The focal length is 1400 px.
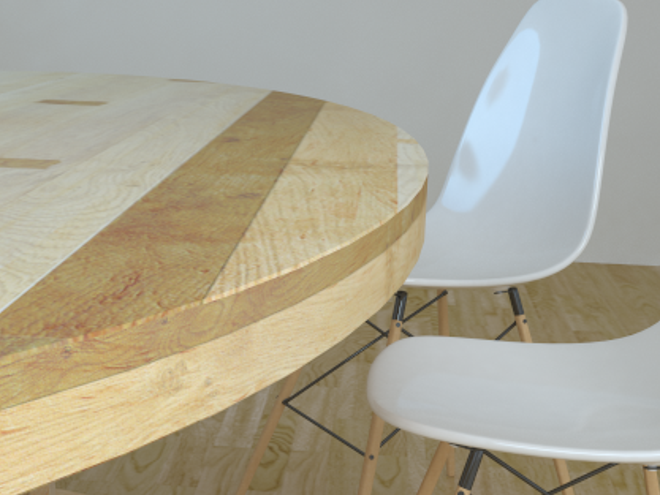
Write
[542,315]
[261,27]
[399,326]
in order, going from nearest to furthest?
[399,326], [542,315], [261,27]

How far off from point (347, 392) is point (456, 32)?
1.91 meters

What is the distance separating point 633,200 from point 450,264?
8.46 feet

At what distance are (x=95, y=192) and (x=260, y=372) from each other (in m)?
0.35

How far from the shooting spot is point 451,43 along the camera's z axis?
4699 millimetres

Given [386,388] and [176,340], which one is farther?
[386,388]

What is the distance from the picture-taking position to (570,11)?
92.3 inches

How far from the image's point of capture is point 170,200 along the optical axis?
3.54 feet

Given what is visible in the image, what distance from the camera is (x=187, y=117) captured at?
174 cm

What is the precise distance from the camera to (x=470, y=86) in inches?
186

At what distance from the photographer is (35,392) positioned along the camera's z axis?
0.64 m

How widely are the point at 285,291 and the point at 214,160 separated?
1.70 ft

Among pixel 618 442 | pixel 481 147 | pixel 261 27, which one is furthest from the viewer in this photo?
pixel 261 27

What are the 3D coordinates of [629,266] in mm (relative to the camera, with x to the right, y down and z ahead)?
(1011, 64, 4773)

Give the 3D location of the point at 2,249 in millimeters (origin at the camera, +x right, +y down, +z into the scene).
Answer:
(-202, 1, 860)

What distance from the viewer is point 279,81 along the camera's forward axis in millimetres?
4748

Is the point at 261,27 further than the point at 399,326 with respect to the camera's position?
Yes

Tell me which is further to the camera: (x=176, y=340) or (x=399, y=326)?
(x=399, y=326)

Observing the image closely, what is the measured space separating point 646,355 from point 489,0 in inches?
124

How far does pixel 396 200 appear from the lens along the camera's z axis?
1.13 metres

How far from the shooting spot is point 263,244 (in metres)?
0.91

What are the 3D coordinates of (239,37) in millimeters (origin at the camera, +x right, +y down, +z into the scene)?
(-306, -714, 4730)

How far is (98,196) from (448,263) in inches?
51.8
